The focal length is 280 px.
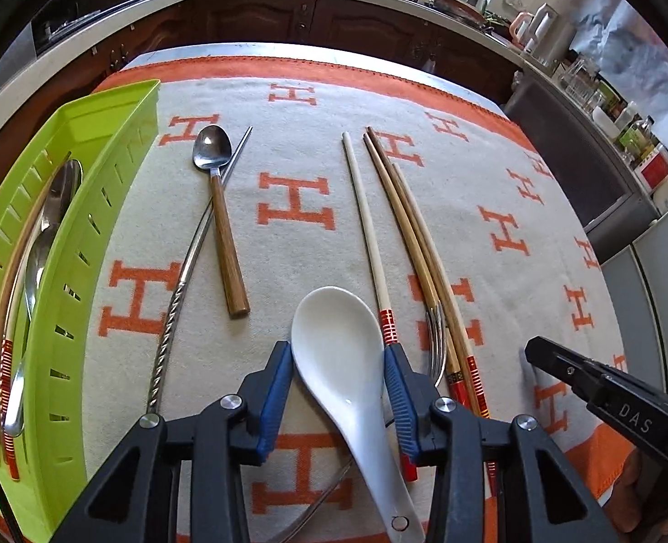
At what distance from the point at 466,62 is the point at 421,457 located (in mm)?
1061

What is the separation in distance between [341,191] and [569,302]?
230mm

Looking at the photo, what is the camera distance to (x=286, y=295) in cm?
14.1

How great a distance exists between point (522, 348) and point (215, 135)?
26.5 cm

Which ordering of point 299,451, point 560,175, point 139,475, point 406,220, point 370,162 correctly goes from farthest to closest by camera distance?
point 560,175
point 370,162
point 406,220
point 299,451
point 139,475

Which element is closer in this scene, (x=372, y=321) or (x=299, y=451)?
(x=299, y=451)

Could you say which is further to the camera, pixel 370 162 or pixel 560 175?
pixel 560 175

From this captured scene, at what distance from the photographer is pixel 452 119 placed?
290mm

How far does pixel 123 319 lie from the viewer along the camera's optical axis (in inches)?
4.50

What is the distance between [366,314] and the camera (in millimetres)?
137

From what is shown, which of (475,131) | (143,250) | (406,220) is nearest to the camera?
(143,250)

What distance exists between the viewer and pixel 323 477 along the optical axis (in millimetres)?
103

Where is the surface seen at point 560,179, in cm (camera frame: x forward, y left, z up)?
(59.0, -66.7, 27.8)

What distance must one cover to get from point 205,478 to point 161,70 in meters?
0.41

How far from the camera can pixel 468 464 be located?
0.163ft

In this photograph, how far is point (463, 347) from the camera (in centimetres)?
14.2

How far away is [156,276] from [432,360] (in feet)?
0.51

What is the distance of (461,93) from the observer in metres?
0.37

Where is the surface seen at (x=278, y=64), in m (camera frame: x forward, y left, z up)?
(0.273, 0.068, 0.258)

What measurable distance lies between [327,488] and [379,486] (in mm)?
25

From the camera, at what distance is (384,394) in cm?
12.5

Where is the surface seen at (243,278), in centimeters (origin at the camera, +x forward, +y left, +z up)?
(14.0, 4.7, -0.3)

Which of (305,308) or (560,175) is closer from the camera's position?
(305,308)
